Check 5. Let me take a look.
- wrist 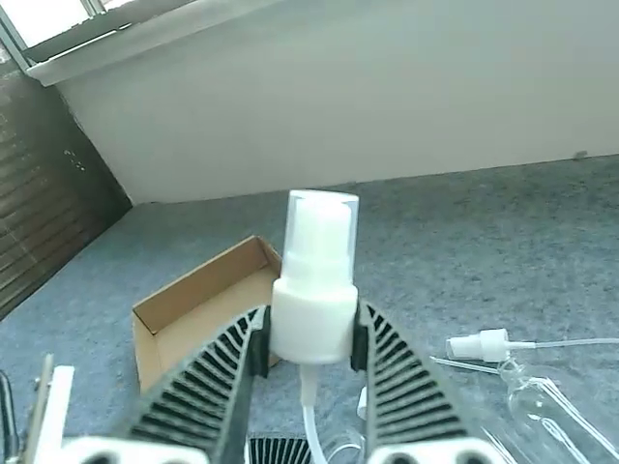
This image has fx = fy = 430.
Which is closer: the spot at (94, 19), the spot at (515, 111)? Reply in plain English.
It looks like the spot at (515, 111) is nearer.
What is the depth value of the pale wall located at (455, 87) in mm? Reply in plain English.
Maybe 465 mm.
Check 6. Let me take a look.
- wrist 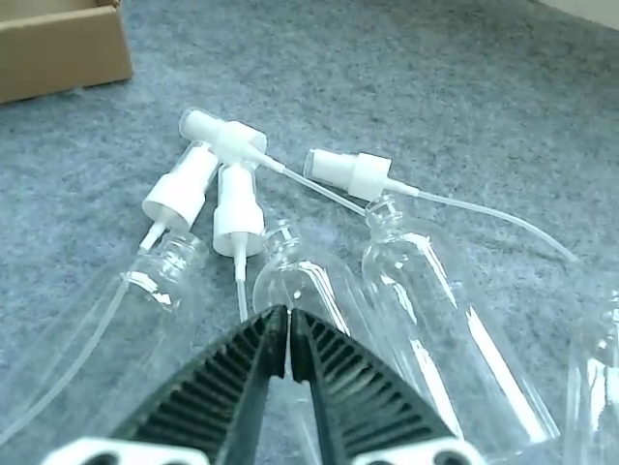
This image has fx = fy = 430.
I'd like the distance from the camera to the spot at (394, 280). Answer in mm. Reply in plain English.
The spot at (394, 280) sits about 203 mm away.
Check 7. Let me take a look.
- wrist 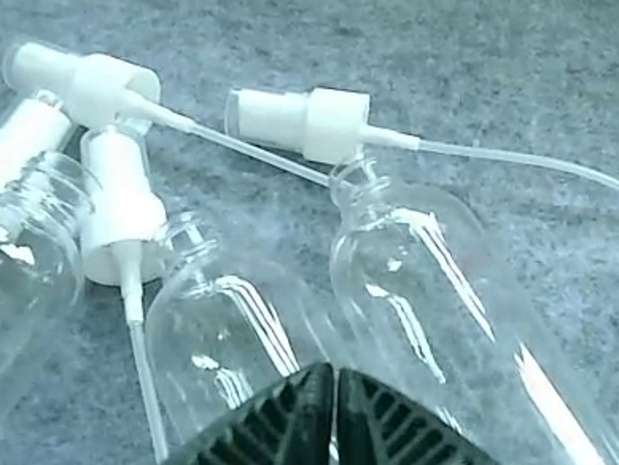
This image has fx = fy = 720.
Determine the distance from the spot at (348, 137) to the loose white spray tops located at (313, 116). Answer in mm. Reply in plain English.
Approximately 12 mm.
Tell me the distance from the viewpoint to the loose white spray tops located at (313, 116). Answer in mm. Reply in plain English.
I'd say 210 mm.
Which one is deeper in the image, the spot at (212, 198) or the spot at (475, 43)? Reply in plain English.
The spot at (475, 43).
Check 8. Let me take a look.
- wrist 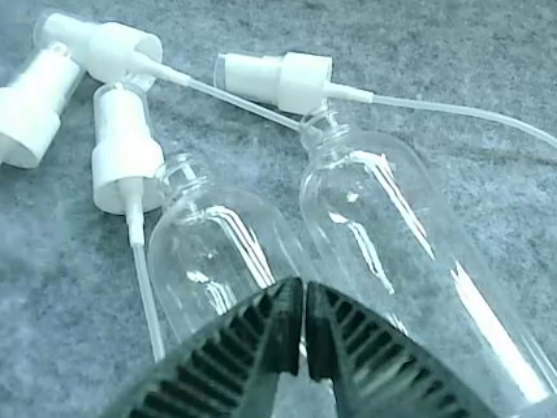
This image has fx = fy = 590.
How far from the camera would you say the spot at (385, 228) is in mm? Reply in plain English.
It's 200 mm away.
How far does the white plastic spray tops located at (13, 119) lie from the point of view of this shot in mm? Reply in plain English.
192 mm or so.
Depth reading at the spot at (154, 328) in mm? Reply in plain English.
Its depth is about 181 mm.
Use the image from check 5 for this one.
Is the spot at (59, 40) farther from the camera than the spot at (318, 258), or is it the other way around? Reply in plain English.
The spot at (59, 40) is further.
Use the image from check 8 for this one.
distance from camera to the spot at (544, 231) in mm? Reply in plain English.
The camera is 203 mm from the spot at (544, 231).
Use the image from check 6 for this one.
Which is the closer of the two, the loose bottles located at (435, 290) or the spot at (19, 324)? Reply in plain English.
That's the spot at (19, 324).
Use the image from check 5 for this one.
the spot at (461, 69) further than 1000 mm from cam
Nope
